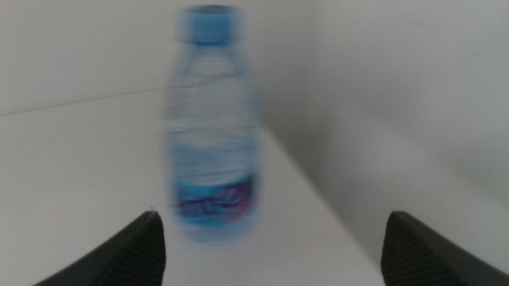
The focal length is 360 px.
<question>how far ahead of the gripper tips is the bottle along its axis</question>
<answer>124 mm</answer>
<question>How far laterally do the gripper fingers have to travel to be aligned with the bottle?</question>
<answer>left: 37 mm</answer>
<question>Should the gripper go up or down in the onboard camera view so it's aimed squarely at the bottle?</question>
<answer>up</answer>
